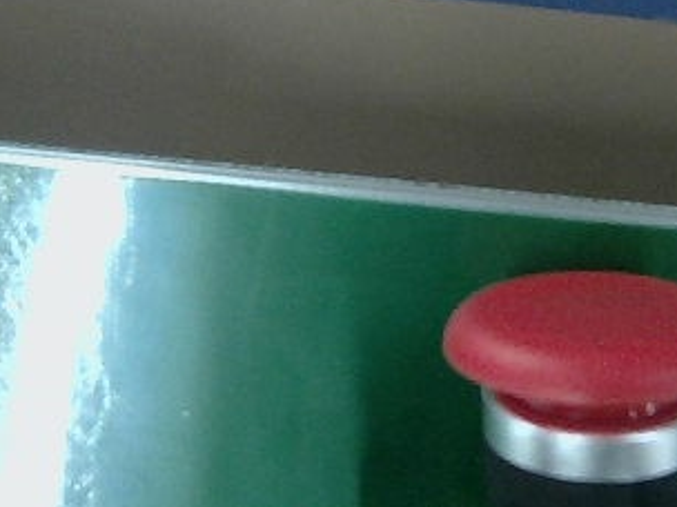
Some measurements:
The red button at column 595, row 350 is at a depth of 5.3 inches.
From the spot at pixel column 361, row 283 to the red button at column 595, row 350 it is 1.5 inches.
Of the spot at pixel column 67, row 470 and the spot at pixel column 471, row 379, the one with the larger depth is the spot at pixel column 67, row 470.
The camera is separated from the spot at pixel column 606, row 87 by 8.5 inches.
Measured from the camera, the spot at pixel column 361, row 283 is 6.2 inches away.
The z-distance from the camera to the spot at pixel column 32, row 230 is 6.5 inches.
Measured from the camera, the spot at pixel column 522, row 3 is 8.5 inches away.
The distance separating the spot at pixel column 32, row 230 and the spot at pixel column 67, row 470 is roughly 1.5 inches.
